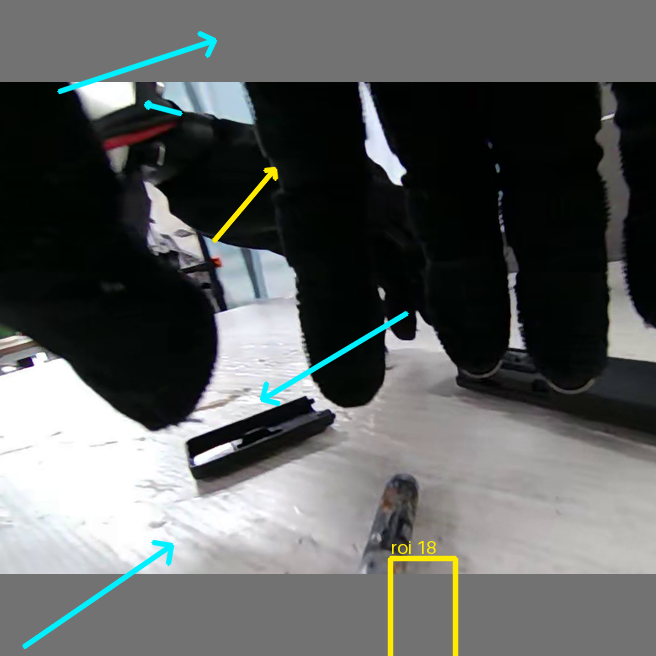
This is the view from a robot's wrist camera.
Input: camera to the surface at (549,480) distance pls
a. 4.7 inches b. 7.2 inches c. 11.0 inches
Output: a
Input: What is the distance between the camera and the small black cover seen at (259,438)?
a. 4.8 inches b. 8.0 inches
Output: b
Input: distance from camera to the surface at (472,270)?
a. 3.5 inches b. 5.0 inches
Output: a
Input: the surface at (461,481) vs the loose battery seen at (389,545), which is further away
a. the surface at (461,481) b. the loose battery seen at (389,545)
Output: a
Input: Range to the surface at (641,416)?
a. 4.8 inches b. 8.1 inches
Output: a
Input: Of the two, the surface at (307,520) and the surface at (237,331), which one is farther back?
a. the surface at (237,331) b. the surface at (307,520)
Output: a
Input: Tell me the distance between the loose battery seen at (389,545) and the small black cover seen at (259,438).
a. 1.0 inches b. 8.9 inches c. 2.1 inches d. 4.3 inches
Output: d
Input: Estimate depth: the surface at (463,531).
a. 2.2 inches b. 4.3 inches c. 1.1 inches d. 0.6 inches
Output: b
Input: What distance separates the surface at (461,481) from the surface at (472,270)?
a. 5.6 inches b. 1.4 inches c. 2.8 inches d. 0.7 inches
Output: c
